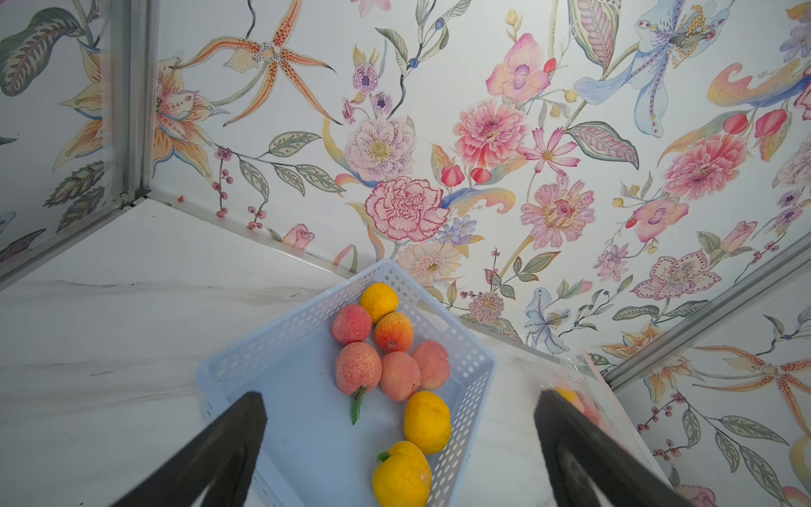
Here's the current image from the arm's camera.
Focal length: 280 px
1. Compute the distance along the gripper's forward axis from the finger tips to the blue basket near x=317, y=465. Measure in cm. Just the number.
11.2
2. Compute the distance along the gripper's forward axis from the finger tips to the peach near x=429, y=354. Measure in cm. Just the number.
25.8
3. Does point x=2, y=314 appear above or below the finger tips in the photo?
above
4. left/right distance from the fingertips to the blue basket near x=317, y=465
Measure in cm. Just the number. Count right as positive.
-9.2
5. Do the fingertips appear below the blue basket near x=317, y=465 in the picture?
no
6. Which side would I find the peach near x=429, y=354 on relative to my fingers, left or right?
right
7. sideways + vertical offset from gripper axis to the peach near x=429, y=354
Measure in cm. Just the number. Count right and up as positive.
(4.3, -24.7)
